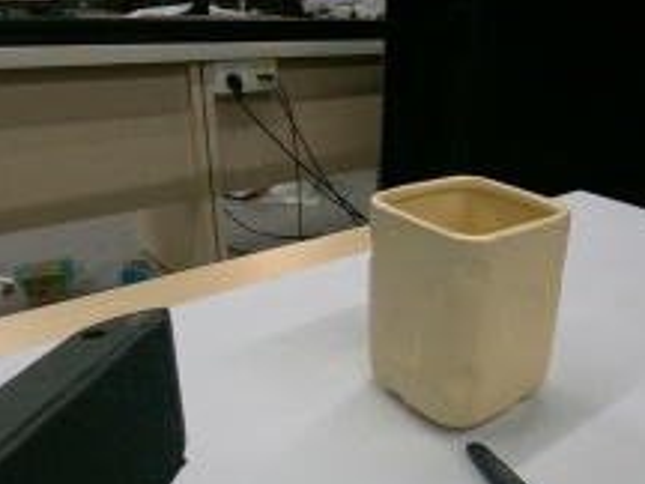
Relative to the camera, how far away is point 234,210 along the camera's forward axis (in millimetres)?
2625

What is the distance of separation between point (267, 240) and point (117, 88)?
2.814ft

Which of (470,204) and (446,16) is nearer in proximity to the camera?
(470,204)

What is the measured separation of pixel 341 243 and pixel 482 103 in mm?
919

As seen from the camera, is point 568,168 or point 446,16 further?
point 446,16

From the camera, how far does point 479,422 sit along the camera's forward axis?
31.3 centimetres

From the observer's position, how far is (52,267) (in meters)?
2.05

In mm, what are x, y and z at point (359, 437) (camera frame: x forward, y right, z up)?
(317, 19, -97)

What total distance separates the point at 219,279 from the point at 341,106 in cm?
146.2

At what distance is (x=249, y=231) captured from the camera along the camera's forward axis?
2.44m

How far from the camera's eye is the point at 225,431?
0.33m

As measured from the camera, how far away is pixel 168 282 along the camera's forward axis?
0.55m

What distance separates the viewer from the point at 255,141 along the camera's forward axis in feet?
6.07

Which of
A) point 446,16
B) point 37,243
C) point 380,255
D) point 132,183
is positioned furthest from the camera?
point 37,243

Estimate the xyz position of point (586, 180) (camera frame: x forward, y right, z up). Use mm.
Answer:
(1191, 507, 120)

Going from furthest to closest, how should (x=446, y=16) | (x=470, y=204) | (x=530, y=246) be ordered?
1. (x=446, y=16)
2. (x=470, y=204)
3. (x=530, y=246)

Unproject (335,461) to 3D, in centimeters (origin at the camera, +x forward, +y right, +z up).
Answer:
(30.1, 0.7, -10.3)

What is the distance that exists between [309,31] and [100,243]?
1.31 meters

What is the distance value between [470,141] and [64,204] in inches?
38.17

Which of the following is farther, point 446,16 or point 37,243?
point 37,243

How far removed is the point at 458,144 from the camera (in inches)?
59.92

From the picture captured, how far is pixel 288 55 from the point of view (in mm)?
1800

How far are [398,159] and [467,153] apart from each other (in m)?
0.19
